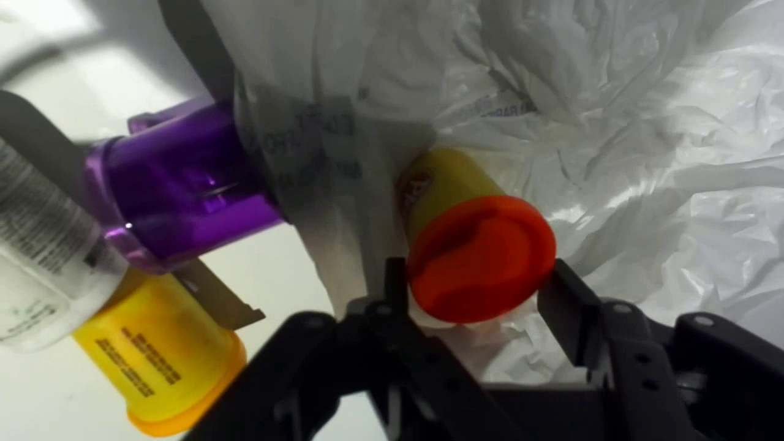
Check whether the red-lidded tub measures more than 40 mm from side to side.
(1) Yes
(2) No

1

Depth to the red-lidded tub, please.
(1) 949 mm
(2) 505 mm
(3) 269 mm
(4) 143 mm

4

